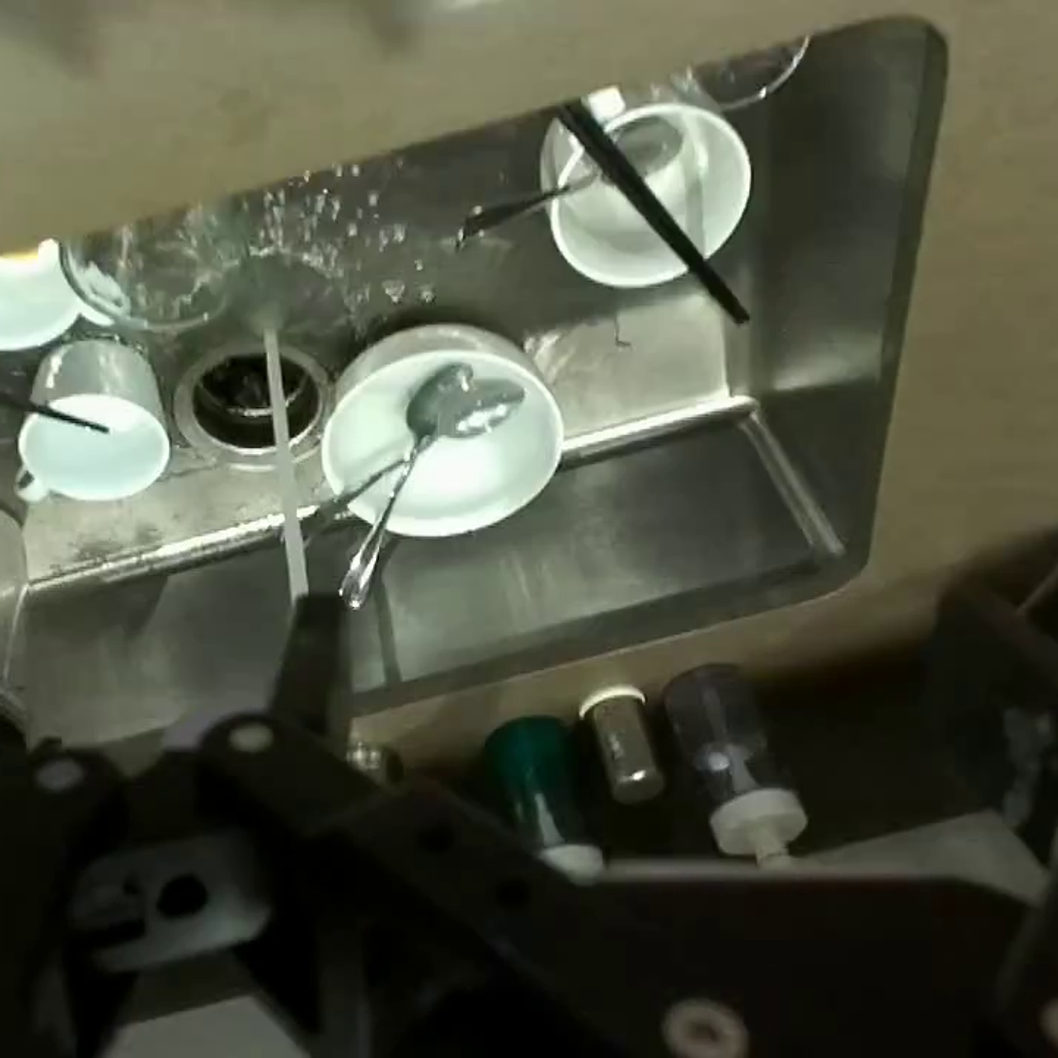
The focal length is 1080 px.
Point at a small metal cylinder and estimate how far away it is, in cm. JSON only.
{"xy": [610, 707], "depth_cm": 75.0}
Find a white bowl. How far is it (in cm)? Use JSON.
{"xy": [479, 475], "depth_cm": 78.7}
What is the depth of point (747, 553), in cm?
76.8
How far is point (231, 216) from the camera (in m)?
0.649
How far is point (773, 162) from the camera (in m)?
0.637
